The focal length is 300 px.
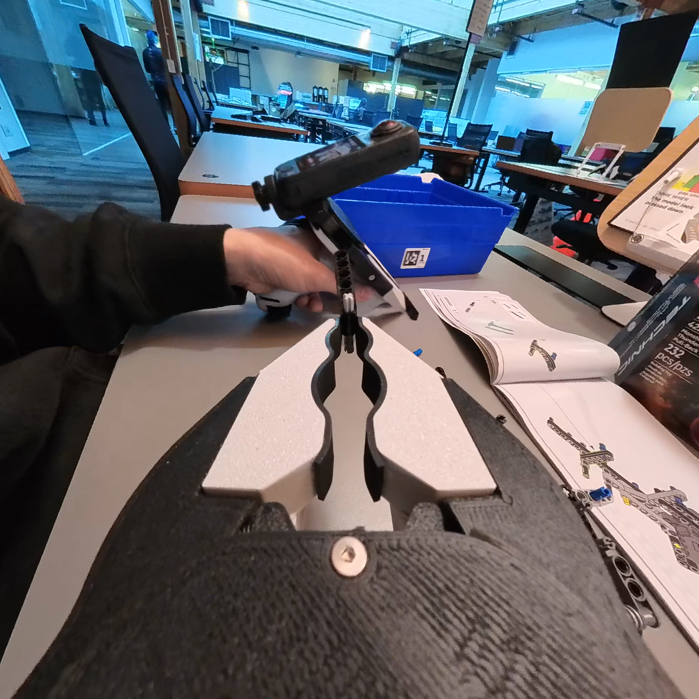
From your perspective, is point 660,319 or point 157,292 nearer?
point 157,292

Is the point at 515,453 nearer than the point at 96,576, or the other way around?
the point at 96,576

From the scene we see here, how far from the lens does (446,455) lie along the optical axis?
2.80 inches

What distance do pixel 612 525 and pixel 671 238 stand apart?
0.321 metres

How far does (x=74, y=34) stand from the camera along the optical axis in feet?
12.465

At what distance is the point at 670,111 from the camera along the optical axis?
439.7cm

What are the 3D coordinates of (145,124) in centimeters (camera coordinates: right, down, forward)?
(-65.8, -72.4, 95.9)

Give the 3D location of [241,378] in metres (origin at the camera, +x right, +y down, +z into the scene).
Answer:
(-0.087, 0.023, 0.241)

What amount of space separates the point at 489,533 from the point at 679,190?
50.2 centimetres

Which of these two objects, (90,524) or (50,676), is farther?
(90,524)

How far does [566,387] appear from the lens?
276 mm

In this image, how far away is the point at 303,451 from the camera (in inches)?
2.81

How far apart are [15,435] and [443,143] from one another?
4015 millimetres

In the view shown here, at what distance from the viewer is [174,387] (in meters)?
0.225

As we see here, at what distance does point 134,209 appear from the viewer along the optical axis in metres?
2.623

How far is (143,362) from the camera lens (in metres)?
0.240

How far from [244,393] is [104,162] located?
5.253 meters
